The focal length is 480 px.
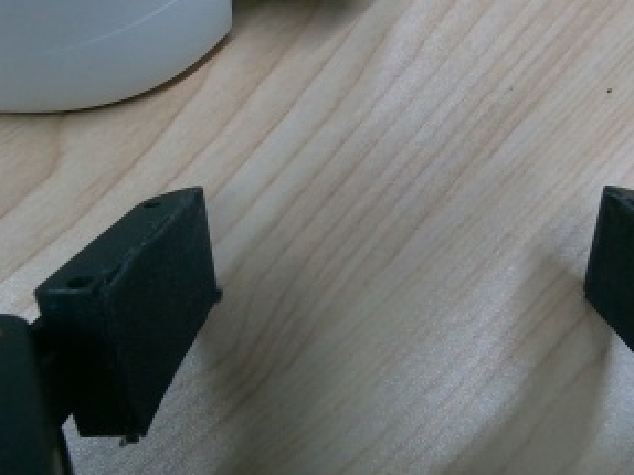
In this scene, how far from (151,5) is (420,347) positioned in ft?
0.298

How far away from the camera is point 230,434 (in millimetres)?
92

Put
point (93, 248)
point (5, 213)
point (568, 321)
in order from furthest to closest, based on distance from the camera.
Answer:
point (5, 213) → point (568, 321) → point (93, 248)

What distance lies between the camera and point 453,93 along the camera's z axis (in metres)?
0.119

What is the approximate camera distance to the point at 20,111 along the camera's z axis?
122 mm

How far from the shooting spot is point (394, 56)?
0.411 ft

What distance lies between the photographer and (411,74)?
0.402 feet

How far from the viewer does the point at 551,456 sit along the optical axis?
0.278 feet

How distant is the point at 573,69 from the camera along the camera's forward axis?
119 millimetres

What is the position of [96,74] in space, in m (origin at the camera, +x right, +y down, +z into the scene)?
(-0.049, -0.037, 0.113)

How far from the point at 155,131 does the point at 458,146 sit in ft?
0.242

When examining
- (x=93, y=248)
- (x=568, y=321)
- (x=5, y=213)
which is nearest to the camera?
(x=93, y=248)

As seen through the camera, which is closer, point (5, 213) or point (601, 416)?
point (601, 416)

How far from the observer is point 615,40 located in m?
0.122

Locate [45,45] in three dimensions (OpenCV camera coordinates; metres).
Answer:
(-0.055, -0.039, 0.104)

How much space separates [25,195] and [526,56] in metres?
0.129

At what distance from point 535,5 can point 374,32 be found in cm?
4.7

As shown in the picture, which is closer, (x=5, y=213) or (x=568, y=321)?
(x=568, y=321)

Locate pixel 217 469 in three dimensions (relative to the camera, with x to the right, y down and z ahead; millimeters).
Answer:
(-18, 42, 90)

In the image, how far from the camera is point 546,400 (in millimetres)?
88

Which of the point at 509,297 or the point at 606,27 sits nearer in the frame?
the point at 509,297

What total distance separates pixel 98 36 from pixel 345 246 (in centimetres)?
6.8

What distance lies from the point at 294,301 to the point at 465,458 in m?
0.044
